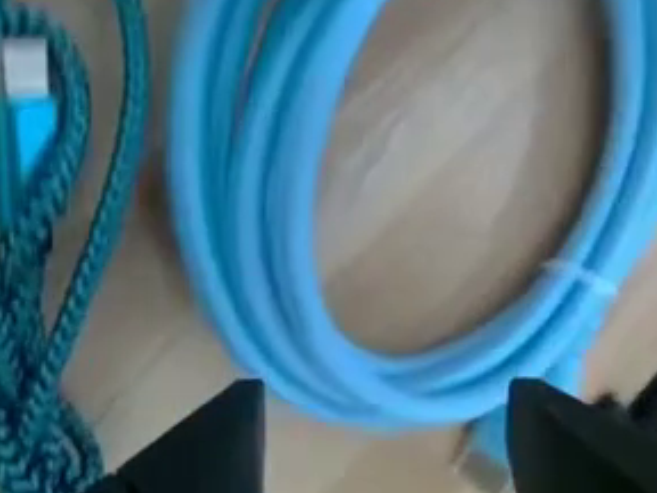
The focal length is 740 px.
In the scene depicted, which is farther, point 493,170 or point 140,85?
point 493,170

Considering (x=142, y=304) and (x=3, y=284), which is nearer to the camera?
(x=3, y=284)

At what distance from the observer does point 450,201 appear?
16.3 cm

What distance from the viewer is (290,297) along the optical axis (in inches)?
5.08

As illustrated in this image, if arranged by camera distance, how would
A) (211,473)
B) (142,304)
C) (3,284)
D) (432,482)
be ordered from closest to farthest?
(211,473) → (3,284) → (142,304) → (432,482)

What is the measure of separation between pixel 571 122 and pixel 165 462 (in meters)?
0.135

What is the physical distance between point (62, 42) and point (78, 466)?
0.070 metres

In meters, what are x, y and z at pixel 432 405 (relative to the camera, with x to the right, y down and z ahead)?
(0.022, 0.034, 0.159)

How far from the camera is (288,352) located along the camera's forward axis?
134mm

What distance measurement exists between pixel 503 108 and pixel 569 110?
23 millimetres

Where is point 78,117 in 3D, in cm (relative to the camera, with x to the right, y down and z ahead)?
(-3.6, -1.8, 10.5)

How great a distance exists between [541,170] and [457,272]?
3.2cm

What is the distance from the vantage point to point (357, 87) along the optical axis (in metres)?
0.138

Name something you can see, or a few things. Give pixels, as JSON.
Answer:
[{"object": "teal braided USB cable", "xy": [30, 220]}, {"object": "light blue cable coil", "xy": [445, 154]}]

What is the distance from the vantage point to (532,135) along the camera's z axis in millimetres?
170

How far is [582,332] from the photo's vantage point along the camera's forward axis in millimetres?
186

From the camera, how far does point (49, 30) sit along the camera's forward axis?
0.102 meters

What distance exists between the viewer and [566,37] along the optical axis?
0.165 m
